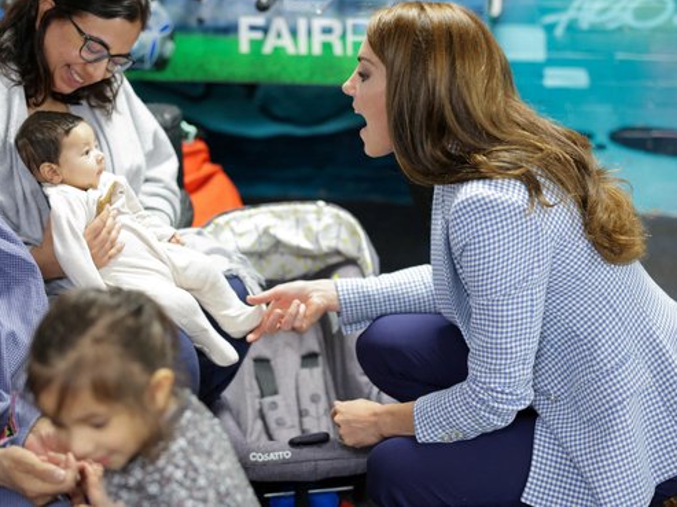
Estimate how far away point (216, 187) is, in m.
3.73
